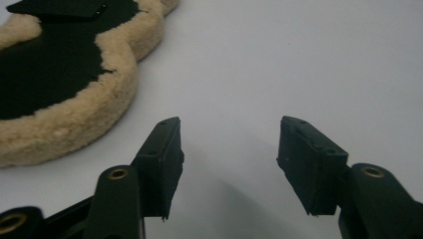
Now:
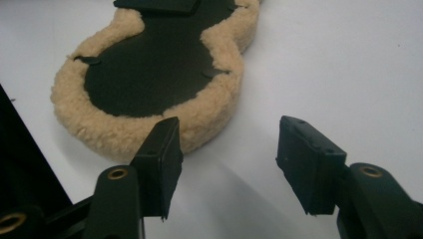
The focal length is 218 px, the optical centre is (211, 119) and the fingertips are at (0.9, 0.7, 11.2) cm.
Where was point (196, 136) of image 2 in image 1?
[72, 134]
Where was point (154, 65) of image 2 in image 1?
[40, 68]
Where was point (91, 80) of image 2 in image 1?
out of view
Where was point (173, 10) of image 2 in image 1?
[71, 15]
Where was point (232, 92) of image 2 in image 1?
[114, 89]
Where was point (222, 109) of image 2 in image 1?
[101, 105]
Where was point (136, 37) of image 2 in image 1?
[30, 42]
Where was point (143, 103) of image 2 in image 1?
[18, 105]
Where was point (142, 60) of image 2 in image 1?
[29, 64]
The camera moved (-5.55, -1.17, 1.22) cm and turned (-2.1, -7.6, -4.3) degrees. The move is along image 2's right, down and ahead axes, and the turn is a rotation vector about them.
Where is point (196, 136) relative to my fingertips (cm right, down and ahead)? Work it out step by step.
Match in image 1: (72, 134)
Lens distortion: small
With the camera's turn undone = (72, 134) rotated by (2.1, 7.6, 4.3) degrees = (109, 117)
Disparity in x = 109 − 196 = -87 px
Pixels from centre = 109 − 211 = -102 px
Depth = (focal length × move right − pixels from centre × move ahead) ÷ disparity = (218 × (-5.55) − (-102) × 1.22) ÷ (-87) = (-1209.9 − (-124.44)) ÷ (-87) = -1085.46 ÷ (-87) = 12.5 cm
Right of the camera = (x − centre x) × depth ÷ focal length = (196 − 211) × 12.5 ÷ 218 = -0.9 cm
Down from the camera = (y − centre y) × depth ÷ focal length = (136 − 119) × 12.5 ÷ 218 = 1.0 cm
Offset = (right, down, depth) − fingertips = (-0.9, 1.0, 12.5) − (0.9, 0.7, 11.2) = (-1.8, 0.3, 1.3) cm
Between the fingers? maybe
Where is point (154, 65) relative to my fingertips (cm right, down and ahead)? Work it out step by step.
Match in image 1: (40, 68)
Lens distortion: small
With the camera's turn undone = (40, 68) rotated by (2.1, 7.6, 4.3) degrees = (85, 54)
Disparity in x = 85 − 154 = -69 px
Pixels from centre = 85 − 211 = -126 px
Depth = (focal length × move right − pixels from centre × move ahead) ÷ disparity = (218 × (-5.55) − (-126) × 1.22) ÷ (-69) = (-1209.9 − (-153.72)) ÷ (-69) = -1056.18 ÷ (-69) = 15.3 cm
Right of the camera = (x − centre x) × depth ÷ focal length = (154 − 211) × 15.3 ÷ 218 = -4.0 cm
Down from the camera = (y − centre y) × depth ÷ focal length = (65 − 119) × 15.3 ÷ 218 = -3.8 cm
Offset = (right, down, depth) − fingertips = (-4.0, -3.8, 15.3) − (0.9, 0.7, 11.2) = (-4.9, -4.5, 4.1) cm
Between the fingers? no
